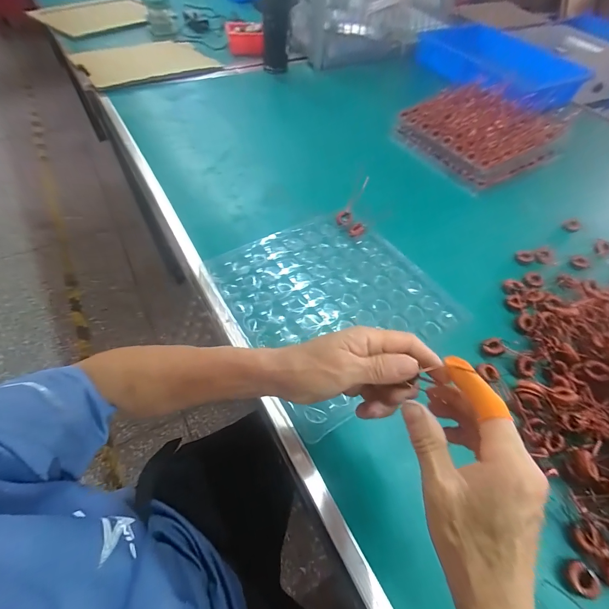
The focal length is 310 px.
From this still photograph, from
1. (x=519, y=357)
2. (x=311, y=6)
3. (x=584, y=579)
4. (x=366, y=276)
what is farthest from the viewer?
(x=311, y=6)

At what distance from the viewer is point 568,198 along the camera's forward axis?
64.8 cm

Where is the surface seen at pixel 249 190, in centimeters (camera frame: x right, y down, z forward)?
(-10.4, -21.5, 59.0)

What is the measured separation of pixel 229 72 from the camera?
0.87 metres

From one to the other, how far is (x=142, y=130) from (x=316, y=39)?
639mm

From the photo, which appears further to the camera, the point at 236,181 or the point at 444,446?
the point at 236,181

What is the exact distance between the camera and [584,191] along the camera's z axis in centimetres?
66.9

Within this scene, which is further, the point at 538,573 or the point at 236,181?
the point at 236,181

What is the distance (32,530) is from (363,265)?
453 mm

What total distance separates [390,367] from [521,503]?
107mm

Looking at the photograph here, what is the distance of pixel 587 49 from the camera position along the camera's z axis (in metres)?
1.18

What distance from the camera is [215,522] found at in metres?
0.43

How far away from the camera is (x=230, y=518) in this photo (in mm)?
431

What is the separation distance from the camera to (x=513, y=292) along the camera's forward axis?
47.8 cm

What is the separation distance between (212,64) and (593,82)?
51.45 inches

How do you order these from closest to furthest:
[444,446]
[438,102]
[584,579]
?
[444,446] < [584,579] < [438,102]

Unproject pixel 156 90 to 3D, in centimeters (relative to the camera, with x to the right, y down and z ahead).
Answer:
(-36.6, -52.9, 77.3)

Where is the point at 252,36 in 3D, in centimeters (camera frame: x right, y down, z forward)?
(-16.0, -81.8, 95.4)

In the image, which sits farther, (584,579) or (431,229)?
(431,229)

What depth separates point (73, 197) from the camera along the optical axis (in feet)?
5.21

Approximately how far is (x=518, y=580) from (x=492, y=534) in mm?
26

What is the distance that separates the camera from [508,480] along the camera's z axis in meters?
0.18

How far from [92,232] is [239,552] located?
1.50 metres
